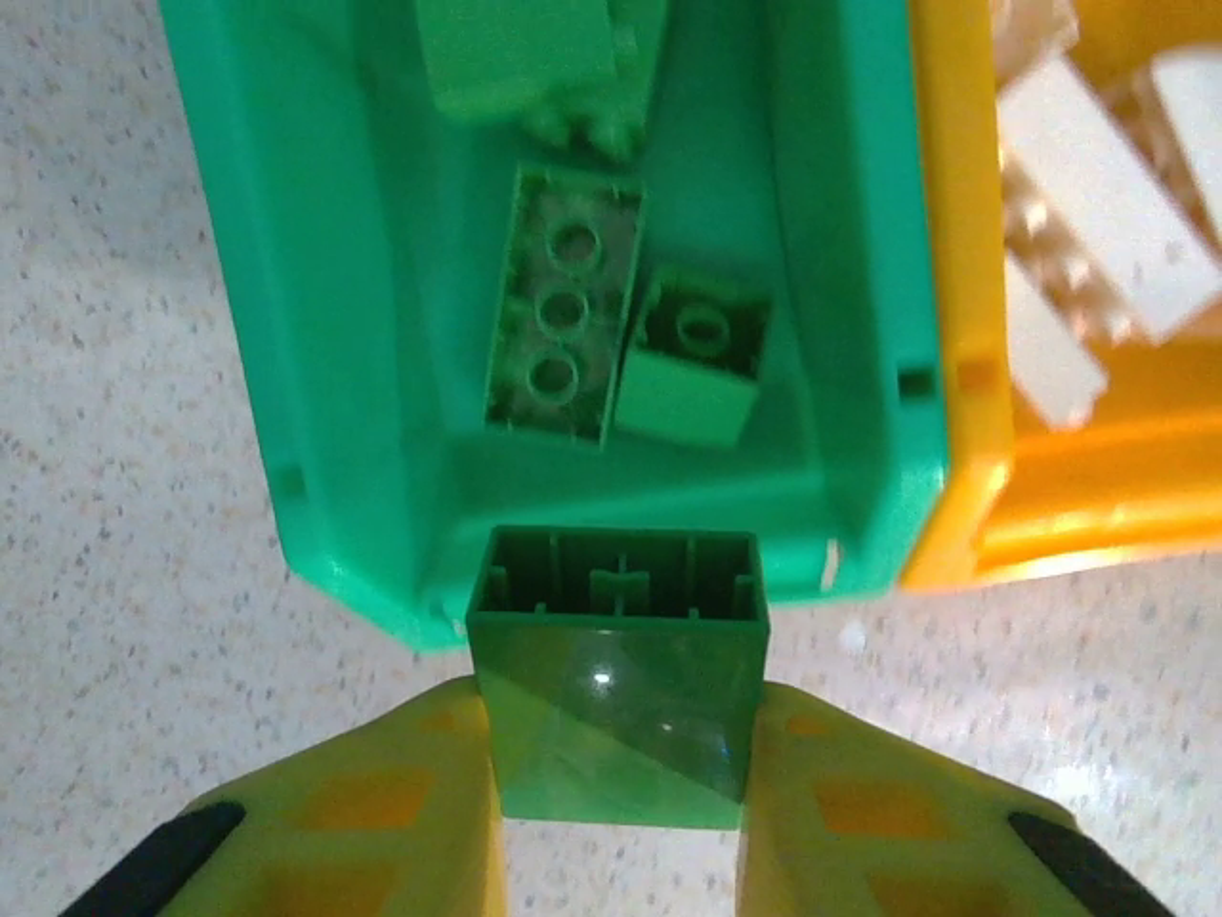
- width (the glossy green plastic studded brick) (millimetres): 31
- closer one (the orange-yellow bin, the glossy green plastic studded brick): glossy green plastic studded brick
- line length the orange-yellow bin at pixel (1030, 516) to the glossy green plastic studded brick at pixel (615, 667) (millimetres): 125
